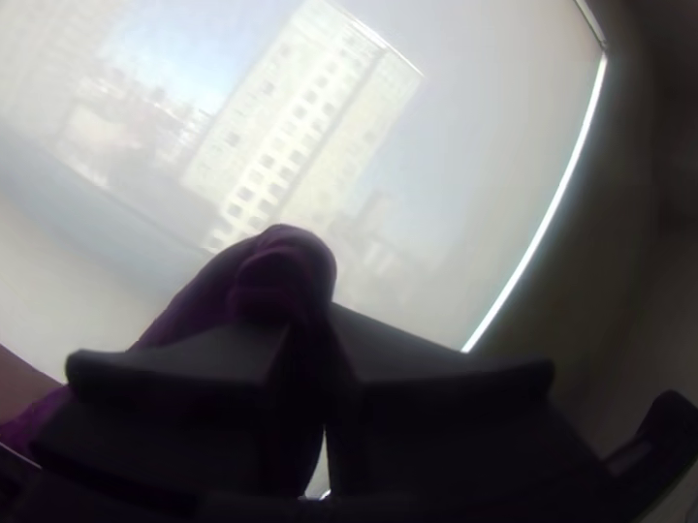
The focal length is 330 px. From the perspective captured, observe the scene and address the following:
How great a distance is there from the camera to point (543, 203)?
64.9cm

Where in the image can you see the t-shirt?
(283,266)

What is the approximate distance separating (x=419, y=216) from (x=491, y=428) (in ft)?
1.746

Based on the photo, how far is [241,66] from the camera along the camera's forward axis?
0.382 metres

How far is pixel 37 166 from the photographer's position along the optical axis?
31.0cm

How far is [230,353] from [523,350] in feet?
2.562

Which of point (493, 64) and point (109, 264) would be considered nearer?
point (109, 264)

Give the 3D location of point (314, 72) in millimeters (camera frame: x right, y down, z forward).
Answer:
(-44, -268, 417)

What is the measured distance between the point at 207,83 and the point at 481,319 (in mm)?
696

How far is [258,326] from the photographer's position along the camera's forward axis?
7.8cm

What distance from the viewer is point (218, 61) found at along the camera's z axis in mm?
368

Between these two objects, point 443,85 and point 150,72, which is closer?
point 150,72

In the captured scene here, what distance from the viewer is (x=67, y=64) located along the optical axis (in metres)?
0.279

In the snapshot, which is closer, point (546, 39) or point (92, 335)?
point (92, 335)

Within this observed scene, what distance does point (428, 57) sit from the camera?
0.453m

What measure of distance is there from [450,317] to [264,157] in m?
0.478

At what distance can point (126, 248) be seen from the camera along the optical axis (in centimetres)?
40.9

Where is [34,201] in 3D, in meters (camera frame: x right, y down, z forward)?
(-0.465, -0.073, 0.323)
